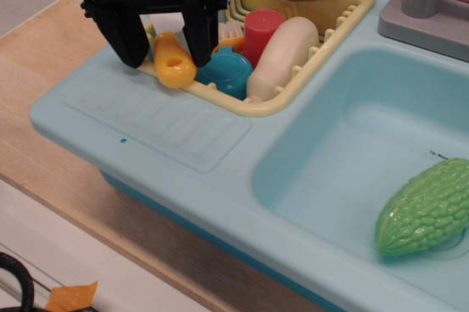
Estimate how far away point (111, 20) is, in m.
0.334
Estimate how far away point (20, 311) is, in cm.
26.9
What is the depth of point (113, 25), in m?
0.336
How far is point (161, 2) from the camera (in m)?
0.328
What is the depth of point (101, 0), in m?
0.331
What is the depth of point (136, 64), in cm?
36.1
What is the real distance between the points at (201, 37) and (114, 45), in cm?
6.4
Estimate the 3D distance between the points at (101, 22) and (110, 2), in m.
0.014
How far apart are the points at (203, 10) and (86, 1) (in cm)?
8.6
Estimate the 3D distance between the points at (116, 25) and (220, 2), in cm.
7.2
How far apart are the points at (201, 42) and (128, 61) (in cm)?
6.0
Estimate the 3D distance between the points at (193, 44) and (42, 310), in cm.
17.6
